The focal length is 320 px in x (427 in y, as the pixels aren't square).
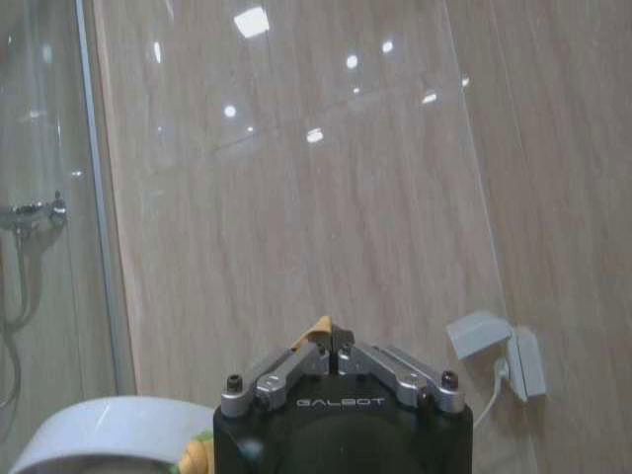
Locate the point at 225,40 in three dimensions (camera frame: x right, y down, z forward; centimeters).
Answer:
(-27.5, -45.2, 95.2)

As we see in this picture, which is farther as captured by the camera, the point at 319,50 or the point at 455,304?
the point at 319,50

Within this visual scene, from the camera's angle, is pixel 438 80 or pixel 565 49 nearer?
pixel 565 49

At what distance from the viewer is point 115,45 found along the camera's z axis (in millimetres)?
1044

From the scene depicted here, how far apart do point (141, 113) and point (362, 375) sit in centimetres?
109.4

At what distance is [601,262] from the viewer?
0.39m

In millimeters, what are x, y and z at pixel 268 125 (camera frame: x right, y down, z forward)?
(-140, -248, 912)

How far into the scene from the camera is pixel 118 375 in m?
0.96

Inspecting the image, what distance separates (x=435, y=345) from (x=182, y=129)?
34.08 inches

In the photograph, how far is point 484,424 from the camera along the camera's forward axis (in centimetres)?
75.3

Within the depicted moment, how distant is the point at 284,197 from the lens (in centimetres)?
89.7

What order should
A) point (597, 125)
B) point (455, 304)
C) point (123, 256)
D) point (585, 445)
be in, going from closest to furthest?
point (597, 125)
point (585, 445)
point (455, 304)
point (123, 256)

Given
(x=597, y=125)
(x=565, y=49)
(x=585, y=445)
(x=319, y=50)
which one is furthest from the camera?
(x=319, y=50)

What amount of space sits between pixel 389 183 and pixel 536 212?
1.195ft

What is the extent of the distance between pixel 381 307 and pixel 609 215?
52.4 centimetres

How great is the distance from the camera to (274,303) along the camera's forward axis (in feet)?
2.94

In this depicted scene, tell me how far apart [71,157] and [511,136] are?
4.077 ft

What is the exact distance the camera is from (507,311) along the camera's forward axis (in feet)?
2.47

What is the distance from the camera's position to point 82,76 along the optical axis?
3.422ft

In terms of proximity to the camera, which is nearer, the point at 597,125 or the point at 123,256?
the point at 597,125

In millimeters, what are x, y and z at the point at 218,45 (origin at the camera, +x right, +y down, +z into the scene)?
(-297, -443, 956)

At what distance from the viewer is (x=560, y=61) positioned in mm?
414

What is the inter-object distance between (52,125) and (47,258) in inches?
15.56
